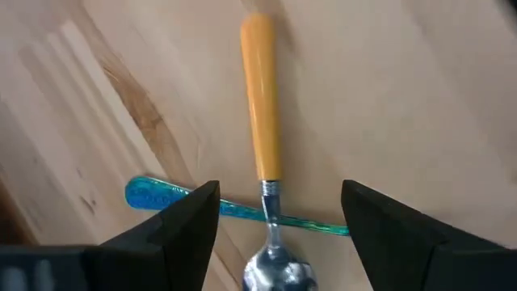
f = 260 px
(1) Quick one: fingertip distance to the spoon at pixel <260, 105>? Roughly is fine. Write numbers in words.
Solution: Sixty-two millimetres.
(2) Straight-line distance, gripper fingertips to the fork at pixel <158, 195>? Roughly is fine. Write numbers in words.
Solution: Eighty-seven millimetres.
